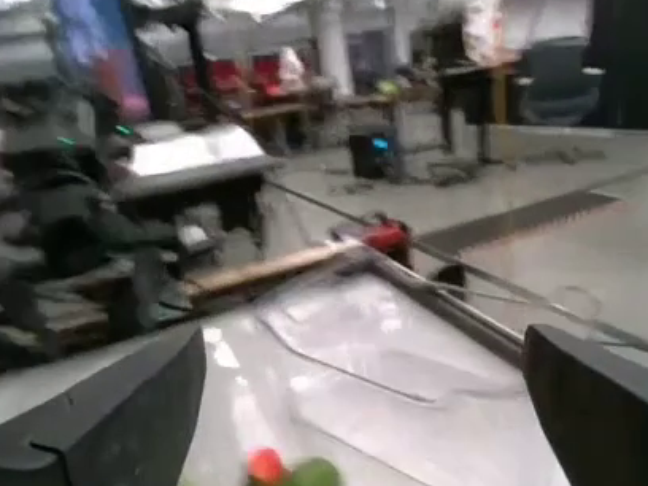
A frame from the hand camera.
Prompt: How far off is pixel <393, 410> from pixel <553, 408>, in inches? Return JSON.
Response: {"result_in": 15.5}

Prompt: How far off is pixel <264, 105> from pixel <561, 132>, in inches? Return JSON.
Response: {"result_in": 128.6}

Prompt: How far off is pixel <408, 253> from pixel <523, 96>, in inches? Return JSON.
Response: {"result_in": 133.2}

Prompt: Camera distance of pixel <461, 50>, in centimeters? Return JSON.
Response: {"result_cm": 509.2}

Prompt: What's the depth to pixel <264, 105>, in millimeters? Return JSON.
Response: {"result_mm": 5367}

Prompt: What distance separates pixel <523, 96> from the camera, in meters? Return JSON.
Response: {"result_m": 5.277}

